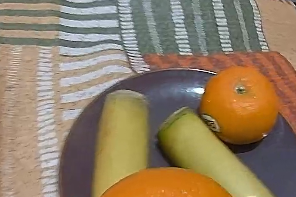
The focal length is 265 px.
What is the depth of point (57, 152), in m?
0.197
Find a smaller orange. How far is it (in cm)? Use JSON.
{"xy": [240, 110], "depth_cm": 18.5}
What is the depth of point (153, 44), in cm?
31.5
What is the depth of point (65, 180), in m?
0.174
